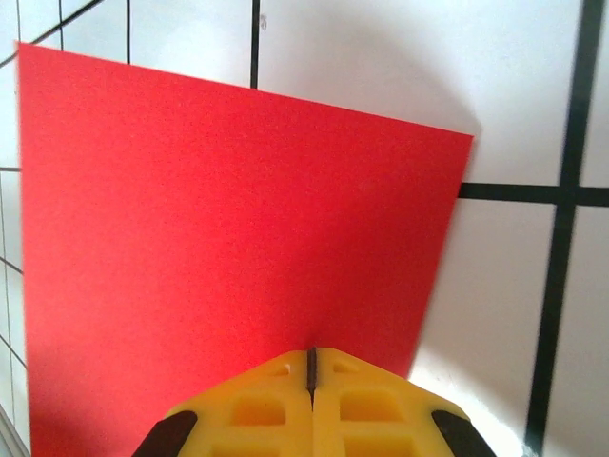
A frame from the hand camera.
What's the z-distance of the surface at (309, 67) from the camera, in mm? 121mm
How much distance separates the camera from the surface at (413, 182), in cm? 8.8cm
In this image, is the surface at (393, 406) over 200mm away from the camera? no
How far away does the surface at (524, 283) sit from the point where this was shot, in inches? 3.4in
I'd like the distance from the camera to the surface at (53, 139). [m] 0.076m
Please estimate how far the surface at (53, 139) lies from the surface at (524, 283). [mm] 107mm
